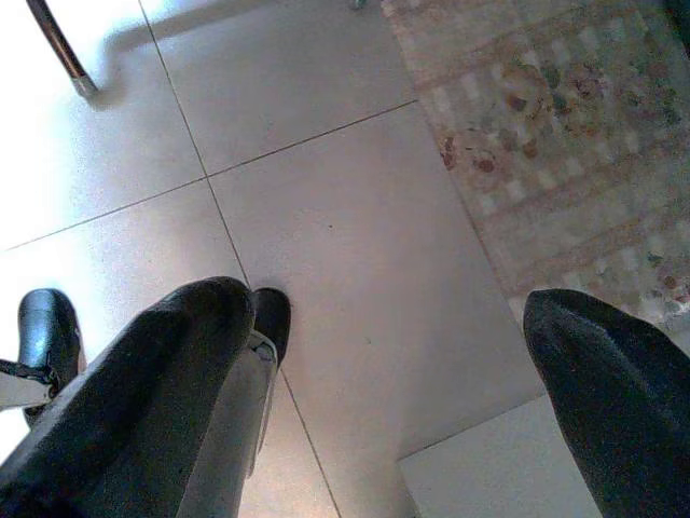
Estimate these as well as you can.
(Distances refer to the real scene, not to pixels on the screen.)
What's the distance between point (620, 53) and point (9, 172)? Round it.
About 96 cm.
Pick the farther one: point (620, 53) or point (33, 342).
Point (620, 53).
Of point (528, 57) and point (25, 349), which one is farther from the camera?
Point (528, 57).
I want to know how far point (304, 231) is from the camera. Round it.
About 65 cm.
